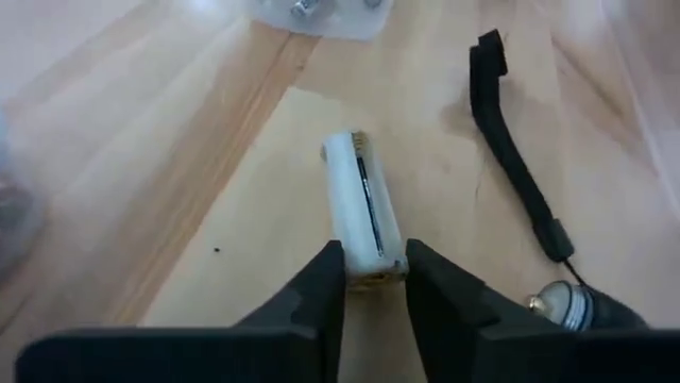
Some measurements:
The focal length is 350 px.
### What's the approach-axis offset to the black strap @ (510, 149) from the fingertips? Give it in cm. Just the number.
5.4

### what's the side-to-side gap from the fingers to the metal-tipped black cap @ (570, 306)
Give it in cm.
5.4 to the right

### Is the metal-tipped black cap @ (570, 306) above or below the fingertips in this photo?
below

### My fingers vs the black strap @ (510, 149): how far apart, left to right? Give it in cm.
6.4 to the right

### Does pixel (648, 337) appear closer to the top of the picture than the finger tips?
no

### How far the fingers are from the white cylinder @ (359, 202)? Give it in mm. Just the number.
18

